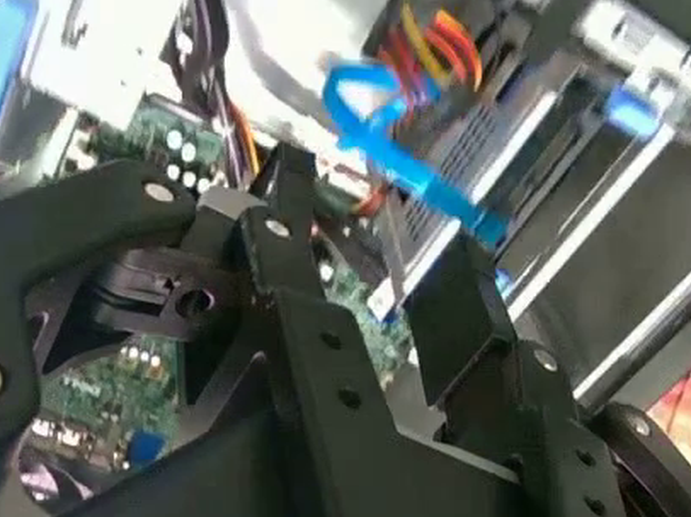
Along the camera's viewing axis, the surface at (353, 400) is 8.0 centimeters out.
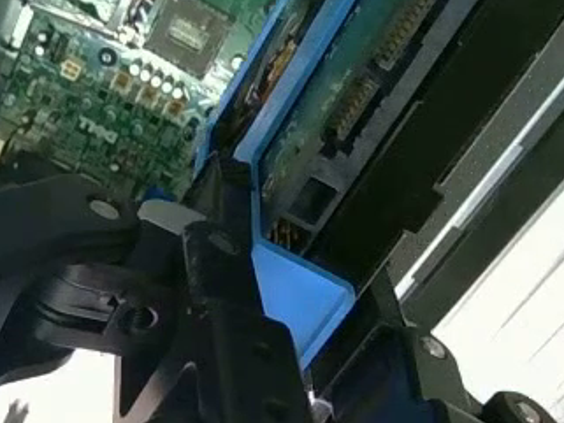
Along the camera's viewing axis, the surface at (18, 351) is 9.9 centimeters out.
